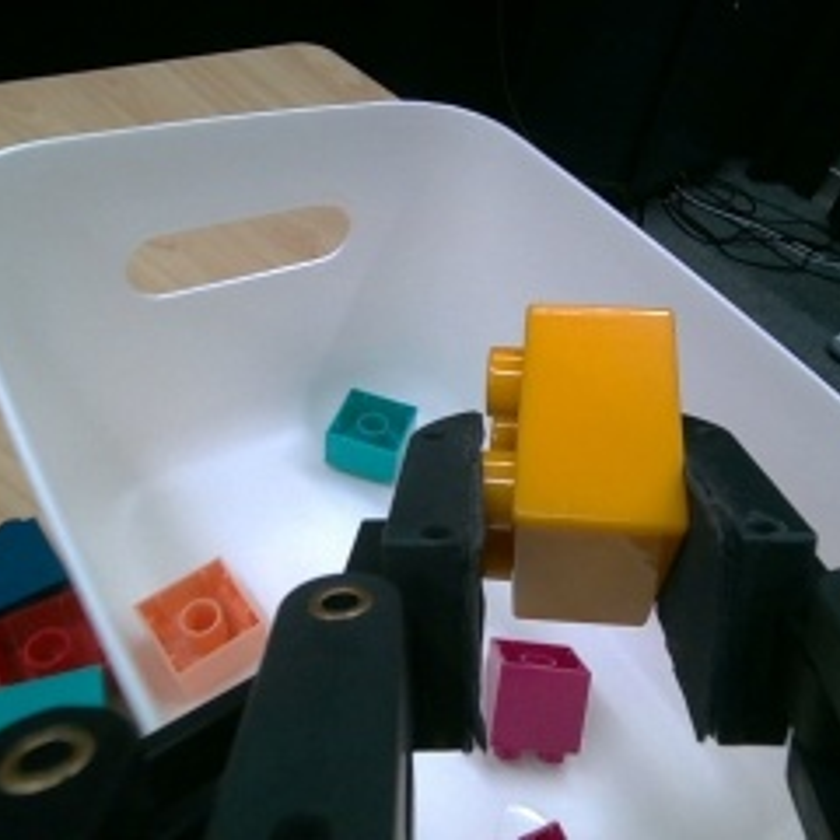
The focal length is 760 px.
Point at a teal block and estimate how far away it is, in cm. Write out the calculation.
Position in the image: (369, 432)
Opposite edges: (356, 473), (381, 396)
Span in the image = √((381 - 356)² + (473 - 396)²) = 81 px
Actual span ≈ 3.6 cm
Distance = focal length · actual span / span in the image = 760 · 3.6 / 81 = 33.8 cm
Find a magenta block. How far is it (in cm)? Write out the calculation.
Position in the image: (537, 694)
Opposite edges: (534, 756), (544, 645)
Span in the image = √((544 - 534)² + (756 - 645)²) = 111 px
Actual span ≈ 3.7 cm
Distance = focal length · actual span / span in the image = 760 · 3.7 / 111 = 25.3 cm
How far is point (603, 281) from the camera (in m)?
0.26
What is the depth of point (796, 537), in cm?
7.3
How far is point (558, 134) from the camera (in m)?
1.65
